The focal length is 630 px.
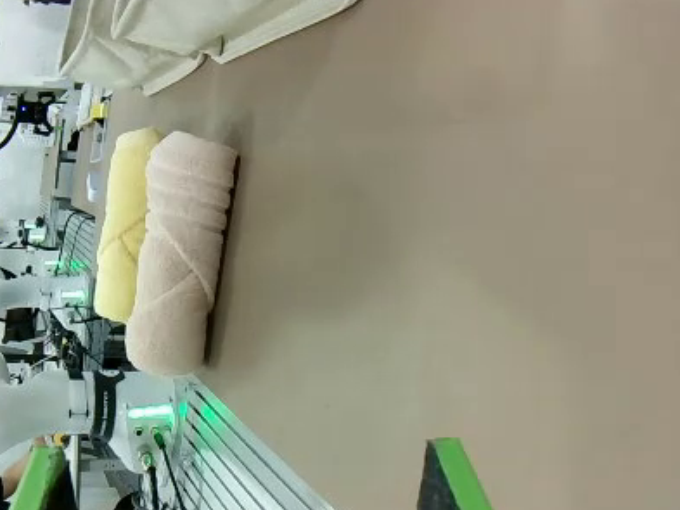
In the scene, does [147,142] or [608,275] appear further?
[147,142]

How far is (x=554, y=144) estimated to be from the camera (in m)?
0.260

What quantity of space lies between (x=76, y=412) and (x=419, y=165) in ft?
2.784

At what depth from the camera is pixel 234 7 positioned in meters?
0.429

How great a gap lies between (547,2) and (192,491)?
931mm

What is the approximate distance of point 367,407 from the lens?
0.352m

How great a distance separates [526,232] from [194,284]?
34.2 cm

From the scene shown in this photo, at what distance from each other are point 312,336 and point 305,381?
0.031 m

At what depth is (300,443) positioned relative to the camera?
0.412 m

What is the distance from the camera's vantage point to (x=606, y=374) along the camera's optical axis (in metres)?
0.226

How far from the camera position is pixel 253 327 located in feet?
1.617

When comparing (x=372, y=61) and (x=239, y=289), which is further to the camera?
(x=239, y=289)

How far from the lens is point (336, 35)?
426 mm

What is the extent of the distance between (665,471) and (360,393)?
0.642ft

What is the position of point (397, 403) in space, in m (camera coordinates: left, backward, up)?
(-0.032, -0.332, -0.080)

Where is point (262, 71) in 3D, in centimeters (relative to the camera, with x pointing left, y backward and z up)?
(6.5, -53.2, 16.1)

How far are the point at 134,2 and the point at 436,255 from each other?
306 millimetres

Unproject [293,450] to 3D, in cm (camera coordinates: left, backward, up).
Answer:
(3.1, -42.0, -13.5)

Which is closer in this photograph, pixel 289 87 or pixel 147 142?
pixel 289 87

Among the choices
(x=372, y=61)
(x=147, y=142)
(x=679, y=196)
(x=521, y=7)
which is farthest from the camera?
(x=147, y=142)

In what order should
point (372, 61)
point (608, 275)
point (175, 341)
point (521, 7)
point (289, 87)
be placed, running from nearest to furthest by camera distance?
point (608, 275)
point (521, 7)
point (372, 61)
point (289, 87)
point (175, 341)

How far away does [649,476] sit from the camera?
201mm

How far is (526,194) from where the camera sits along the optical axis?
27.1 centimetres
